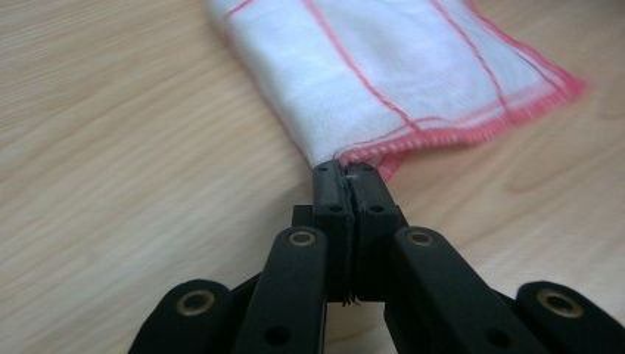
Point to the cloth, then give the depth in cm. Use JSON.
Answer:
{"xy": [398, 67], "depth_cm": 13.1}

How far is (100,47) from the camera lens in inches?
5.99

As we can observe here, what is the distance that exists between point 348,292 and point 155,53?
0.455 feet

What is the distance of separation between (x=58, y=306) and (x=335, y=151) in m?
0.101

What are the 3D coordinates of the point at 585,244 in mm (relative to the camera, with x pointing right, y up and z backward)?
(93, -23, -108)

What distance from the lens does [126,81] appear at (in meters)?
0.142

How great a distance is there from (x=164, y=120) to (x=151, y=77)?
2.6 cm

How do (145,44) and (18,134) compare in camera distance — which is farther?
(145,44)

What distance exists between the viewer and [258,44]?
13.2 cm

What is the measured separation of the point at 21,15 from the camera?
0.163m

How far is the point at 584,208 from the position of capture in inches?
4.45

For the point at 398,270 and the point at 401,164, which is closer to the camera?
the point at 398,270

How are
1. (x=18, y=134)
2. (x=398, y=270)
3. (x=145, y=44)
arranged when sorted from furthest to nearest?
1. (x=145, y=44)
2. (x=18, y=134)
3. (x=398, y=270)

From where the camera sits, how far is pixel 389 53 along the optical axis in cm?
13.5

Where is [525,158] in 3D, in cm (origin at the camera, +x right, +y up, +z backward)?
(8.2, 0.7, -12.2)

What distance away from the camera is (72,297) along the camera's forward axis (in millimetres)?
102

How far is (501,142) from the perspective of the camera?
0.413ft

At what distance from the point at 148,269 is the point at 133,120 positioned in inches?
2.52
